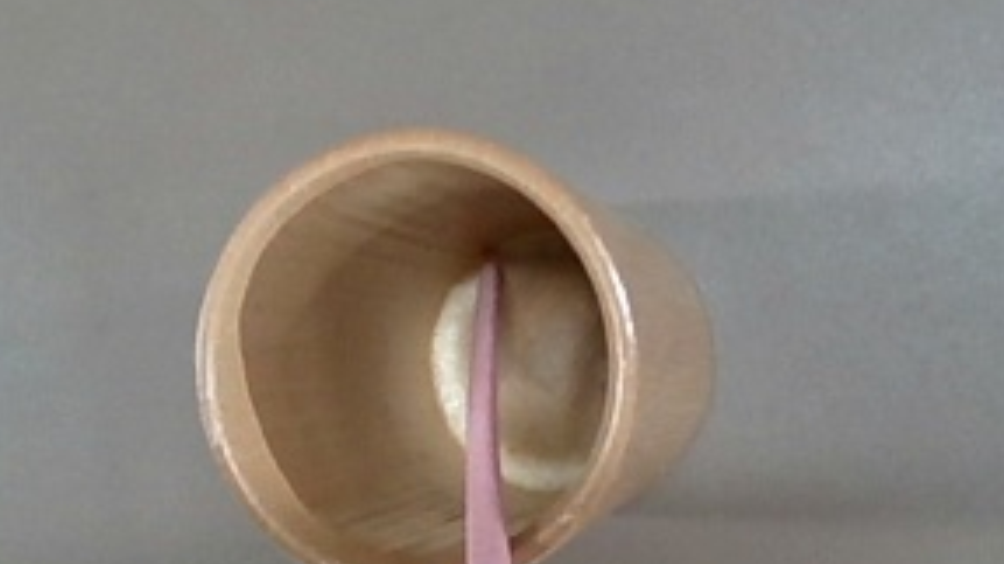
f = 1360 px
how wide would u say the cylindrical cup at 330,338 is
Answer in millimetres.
85 mm
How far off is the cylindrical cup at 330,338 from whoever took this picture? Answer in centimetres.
29.7 cm
